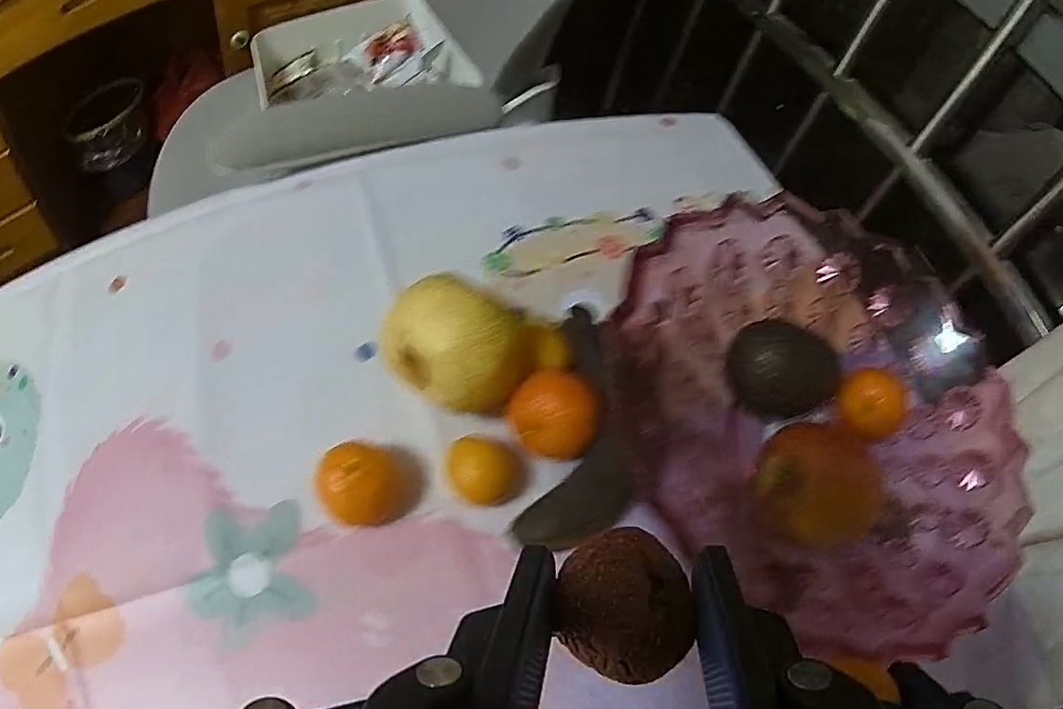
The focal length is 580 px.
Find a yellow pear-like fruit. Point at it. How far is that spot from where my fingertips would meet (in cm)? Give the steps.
Where the fingertips would meet: at (613, 570), depth ~ 13.1 cm
Yellow pear-like fruit: at (452, 342), depth ~ 24.8 cm
Ahead = object depth - fingertip depth = 24.8 - 13.1 = 11.7 cm
Right of the fingertips ~ -7.1 cm
Down from the fingertips ~ -6.8 cm
Total distance = sqrt(ahead**2 + right**2 + down**2) = sqrt(11.7**2 + (-7.1)**2 + (-6.8)**2) = 15.3 cm
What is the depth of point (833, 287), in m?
0.363
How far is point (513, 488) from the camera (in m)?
0.292
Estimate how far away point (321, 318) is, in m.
0.303
